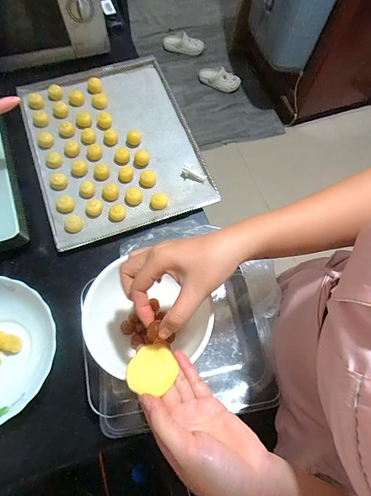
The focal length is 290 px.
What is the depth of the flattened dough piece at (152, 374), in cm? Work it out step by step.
Endpoints: (126, 370), (179, 370)
True span ≈ 5.4 cm
Apparent span = 179 - 126 = 53 px
Distance = focal length * true span / apparent span = 290 * 5.4 / 53 = 29.5 cm
